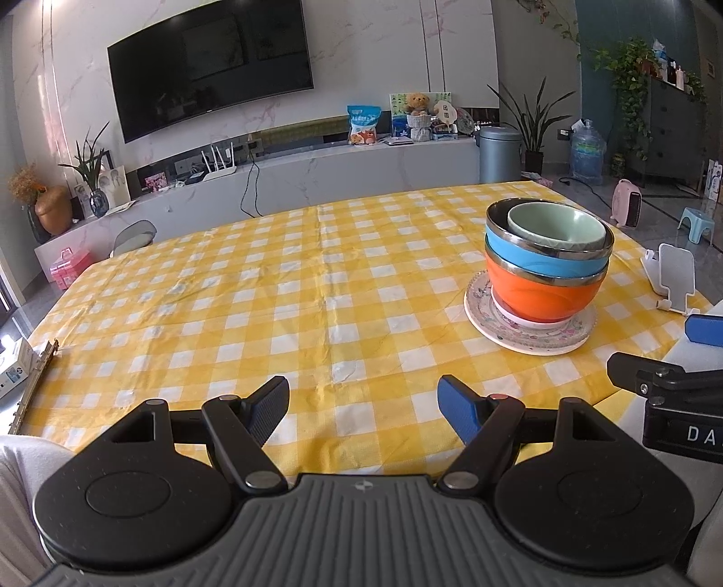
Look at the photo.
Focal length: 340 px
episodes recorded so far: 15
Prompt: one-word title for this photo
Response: Tabletop

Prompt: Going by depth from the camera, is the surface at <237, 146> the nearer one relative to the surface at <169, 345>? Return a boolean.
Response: false

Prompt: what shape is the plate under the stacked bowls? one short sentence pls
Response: The plate is round.

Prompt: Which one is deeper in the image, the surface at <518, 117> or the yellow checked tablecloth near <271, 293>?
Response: In terms of distance to the camera, between the yellow checked tablecloth near <271, 293> and the surface at <518, 117> the larger belongs to the surface at <518, 117>.

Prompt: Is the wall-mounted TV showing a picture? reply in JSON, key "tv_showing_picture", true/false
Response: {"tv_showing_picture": false}

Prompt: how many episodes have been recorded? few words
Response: 15 episodes

